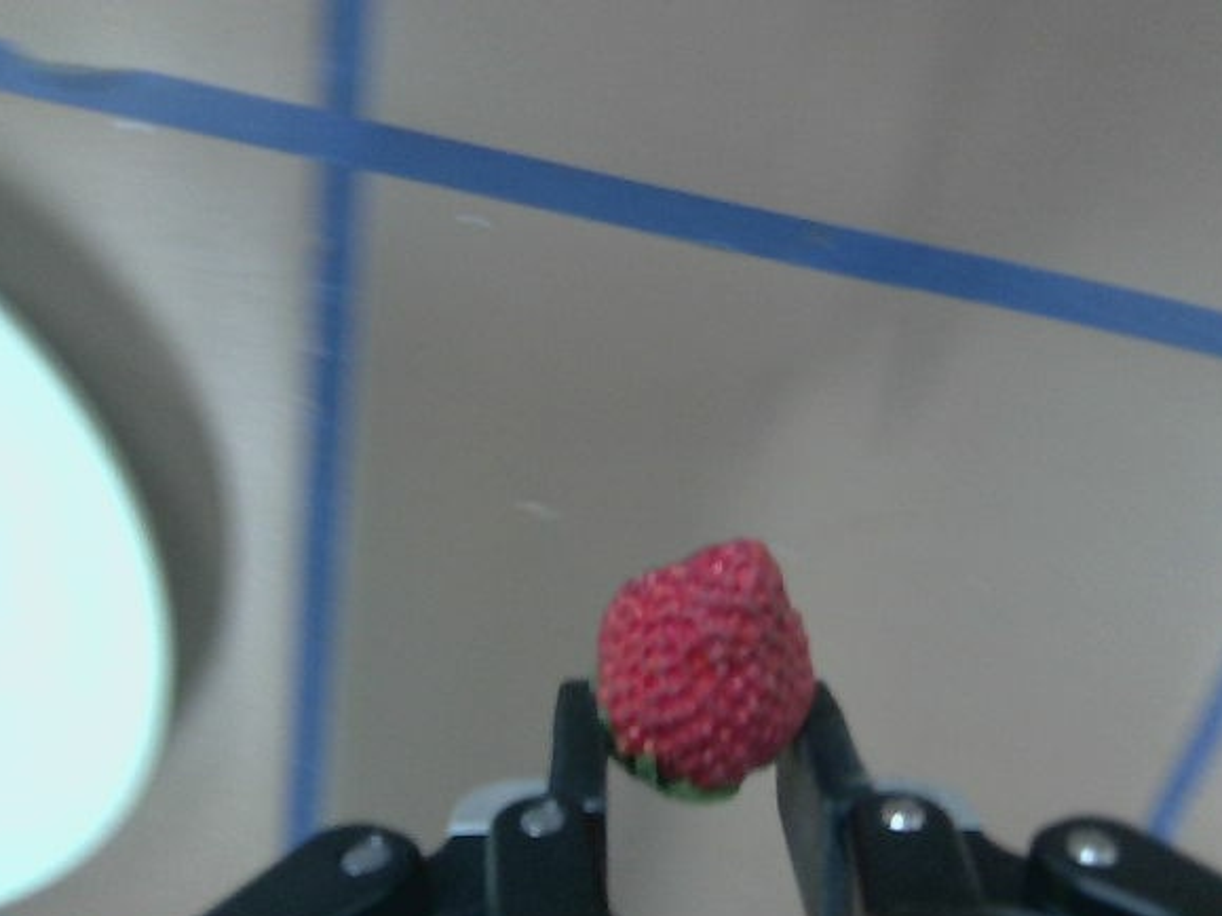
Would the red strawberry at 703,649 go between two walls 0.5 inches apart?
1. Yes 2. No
2
